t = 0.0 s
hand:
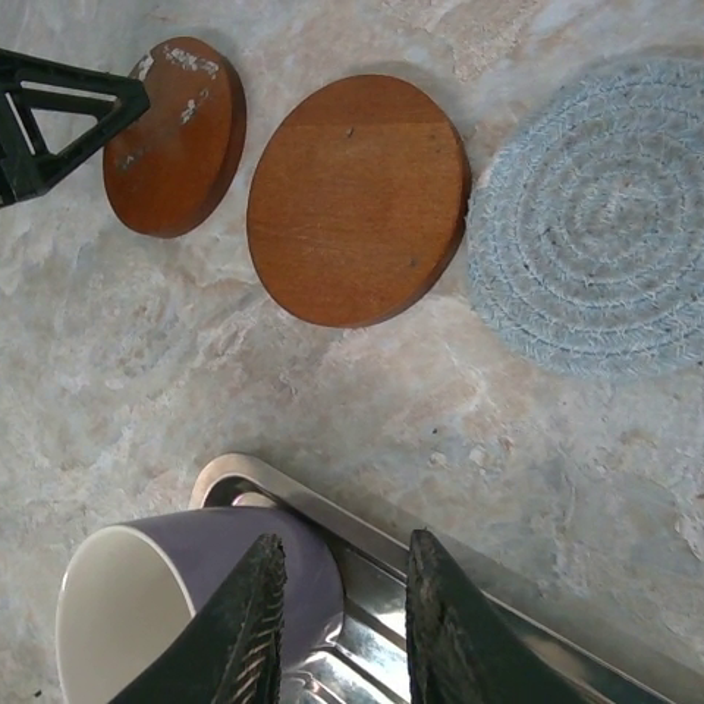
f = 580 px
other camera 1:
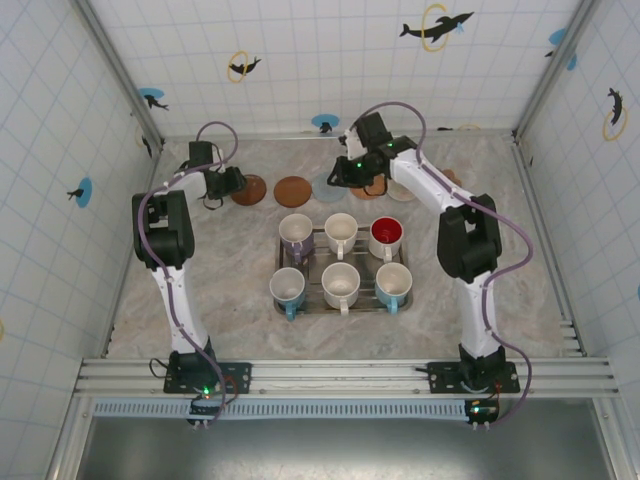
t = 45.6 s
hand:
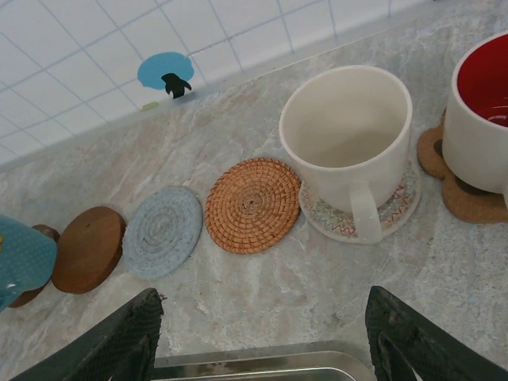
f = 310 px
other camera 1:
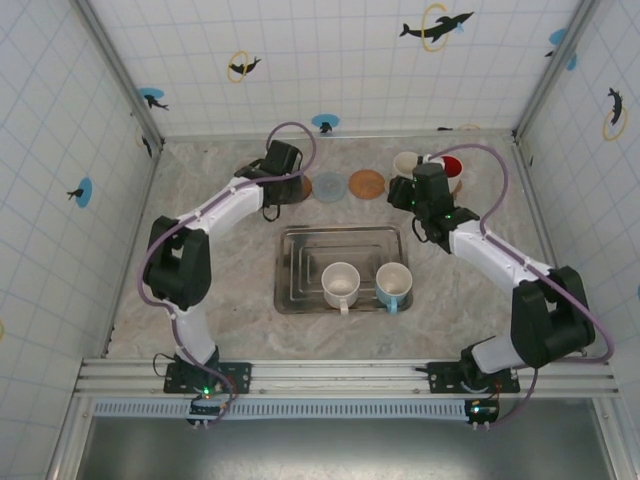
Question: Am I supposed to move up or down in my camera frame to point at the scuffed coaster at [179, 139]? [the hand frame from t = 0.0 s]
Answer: up

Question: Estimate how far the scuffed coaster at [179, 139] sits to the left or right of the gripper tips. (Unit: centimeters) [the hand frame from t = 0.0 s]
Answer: left by 8.8 centimetres

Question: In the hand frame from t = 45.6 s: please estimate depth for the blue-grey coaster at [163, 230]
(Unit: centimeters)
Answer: 34.6 centimetres

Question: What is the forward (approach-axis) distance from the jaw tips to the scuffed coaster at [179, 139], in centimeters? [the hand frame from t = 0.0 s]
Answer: 25.8 centimetres

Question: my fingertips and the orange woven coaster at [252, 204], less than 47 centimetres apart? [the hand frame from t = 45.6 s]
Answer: yes

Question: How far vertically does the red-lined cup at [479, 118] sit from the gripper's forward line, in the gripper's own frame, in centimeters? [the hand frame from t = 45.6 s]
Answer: up by 3.2 centimetres

